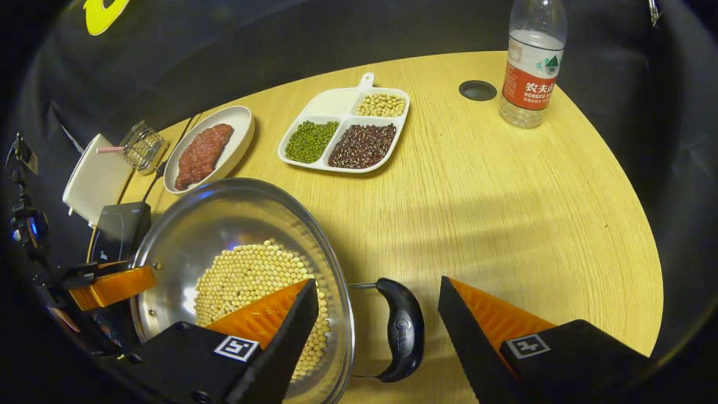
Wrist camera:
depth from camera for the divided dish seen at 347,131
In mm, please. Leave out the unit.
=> 307
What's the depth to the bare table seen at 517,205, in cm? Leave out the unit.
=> 20
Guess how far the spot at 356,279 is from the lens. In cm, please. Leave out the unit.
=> 21
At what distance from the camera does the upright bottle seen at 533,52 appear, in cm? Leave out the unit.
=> 16
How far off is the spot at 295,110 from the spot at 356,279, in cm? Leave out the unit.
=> 32
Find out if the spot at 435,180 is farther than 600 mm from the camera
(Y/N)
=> N
